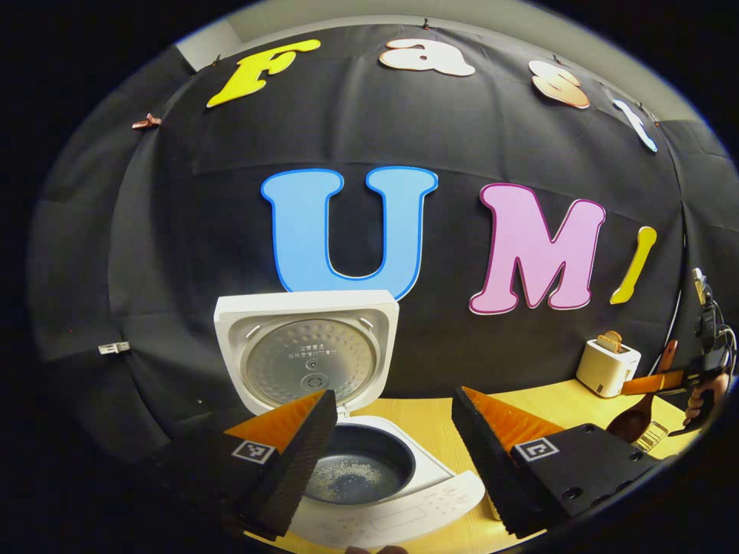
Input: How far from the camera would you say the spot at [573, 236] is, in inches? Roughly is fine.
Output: 16
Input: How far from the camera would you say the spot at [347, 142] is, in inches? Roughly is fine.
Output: 16
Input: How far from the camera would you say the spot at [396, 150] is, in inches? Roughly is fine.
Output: 16
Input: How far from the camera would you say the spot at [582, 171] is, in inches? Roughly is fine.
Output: 14
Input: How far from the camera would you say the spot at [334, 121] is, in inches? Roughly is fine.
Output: 15
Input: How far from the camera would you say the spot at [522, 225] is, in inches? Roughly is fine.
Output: 16
